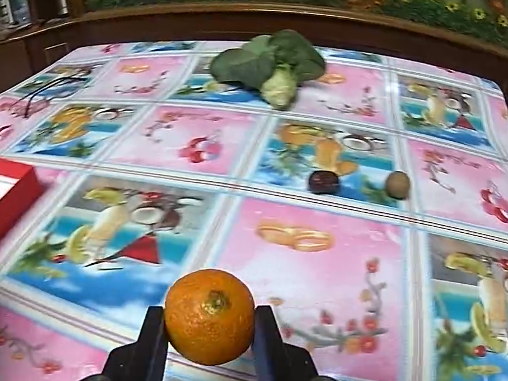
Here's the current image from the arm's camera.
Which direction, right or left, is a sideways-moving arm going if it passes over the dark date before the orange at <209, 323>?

left

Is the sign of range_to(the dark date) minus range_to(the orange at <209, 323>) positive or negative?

positive

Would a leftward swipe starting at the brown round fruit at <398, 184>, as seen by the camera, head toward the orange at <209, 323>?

yes

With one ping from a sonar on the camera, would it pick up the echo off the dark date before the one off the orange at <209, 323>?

no

